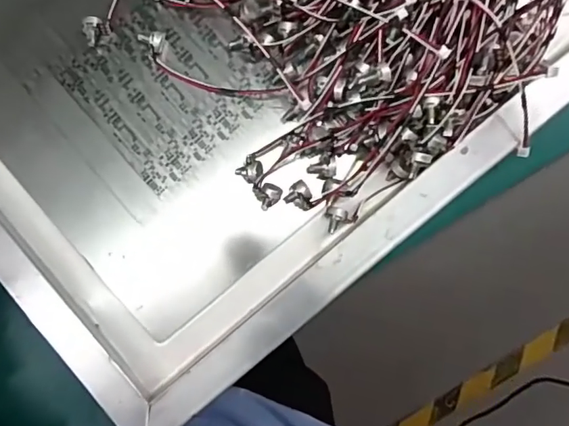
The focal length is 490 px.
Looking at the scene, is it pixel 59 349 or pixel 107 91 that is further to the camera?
pixel 107 91

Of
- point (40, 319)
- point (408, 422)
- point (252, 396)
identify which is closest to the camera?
point (40, 319)

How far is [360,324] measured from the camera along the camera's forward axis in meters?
1.281

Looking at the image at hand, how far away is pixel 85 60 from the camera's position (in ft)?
1.239

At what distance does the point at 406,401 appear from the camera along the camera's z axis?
1272 millimetres

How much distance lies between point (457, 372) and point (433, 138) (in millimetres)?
1036

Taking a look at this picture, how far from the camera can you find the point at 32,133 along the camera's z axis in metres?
0.371

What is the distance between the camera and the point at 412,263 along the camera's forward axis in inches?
50.39

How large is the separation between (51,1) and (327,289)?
0.314 meters

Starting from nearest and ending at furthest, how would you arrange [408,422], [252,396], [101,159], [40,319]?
1. [40,319]
2. [101,159]
3. [252,396]
4. [408,422]

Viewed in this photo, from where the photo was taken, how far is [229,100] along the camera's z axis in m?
0.391

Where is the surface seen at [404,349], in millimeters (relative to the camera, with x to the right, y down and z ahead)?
(286, 342, 1284)

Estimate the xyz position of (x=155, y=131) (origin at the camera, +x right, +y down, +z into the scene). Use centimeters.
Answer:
(-10.4, -6.5, 38.1)

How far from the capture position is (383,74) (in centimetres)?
34.7

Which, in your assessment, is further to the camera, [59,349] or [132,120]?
[132,120]

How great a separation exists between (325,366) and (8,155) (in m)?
1.045

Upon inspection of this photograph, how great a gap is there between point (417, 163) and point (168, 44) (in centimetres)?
21.1

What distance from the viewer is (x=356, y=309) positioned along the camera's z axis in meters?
1.277

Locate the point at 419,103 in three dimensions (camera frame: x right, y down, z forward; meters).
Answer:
(0.091, -0.077, 0.369)

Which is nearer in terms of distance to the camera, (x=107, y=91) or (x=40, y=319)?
(x=40, y=319)

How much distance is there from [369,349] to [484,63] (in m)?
1.015

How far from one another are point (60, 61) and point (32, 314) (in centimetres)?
20.0

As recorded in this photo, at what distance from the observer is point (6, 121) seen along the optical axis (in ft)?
1.219
